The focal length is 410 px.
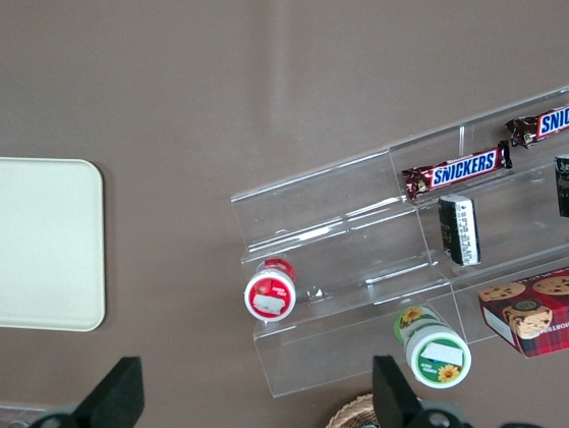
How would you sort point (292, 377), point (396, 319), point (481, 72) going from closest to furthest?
1. point (396, 319)
2. point (292, 377)
3. point (481, 72)

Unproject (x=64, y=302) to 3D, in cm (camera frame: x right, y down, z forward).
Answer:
(-33.8, 13.6, 62.5)

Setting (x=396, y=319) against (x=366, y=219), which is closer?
(x=396, y=319)

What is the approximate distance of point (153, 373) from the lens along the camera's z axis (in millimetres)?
626

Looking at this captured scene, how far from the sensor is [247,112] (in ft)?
1.89

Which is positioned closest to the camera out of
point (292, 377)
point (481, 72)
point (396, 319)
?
point (396, 319)

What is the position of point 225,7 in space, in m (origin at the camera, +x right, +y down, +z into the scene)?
(-0.081, -0.283, 0.563)

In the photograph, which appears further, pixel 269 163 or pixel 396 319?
pixel 269 163

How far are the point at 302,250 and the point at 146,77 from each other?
13.10 inches

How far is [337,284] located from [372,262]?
6.0 cm

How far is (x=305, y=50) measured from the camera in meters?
0.56

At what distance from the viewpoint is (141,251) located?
607mm

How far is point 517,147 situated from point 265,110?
343mm

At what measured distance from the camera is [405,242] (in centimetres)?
58.1

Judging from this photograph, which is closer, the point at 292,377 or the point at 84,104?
the point at 292,377

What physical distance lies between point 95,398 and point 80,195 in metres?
0.56

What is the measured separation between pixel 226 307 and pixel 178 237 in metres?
0.13

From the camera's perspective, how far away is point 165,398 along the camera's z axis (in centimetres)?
62.9

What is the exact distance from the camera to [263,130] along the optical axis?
22.77 inches

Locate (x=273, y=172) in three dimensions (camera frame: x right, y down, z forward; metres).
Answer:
(-0.016, -0.059, 0.582)

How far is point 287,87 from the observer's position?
0.57 metres

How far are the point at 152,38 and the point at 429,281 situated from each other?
518 millimetres

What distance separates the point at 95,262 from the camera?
61.1 centimetres
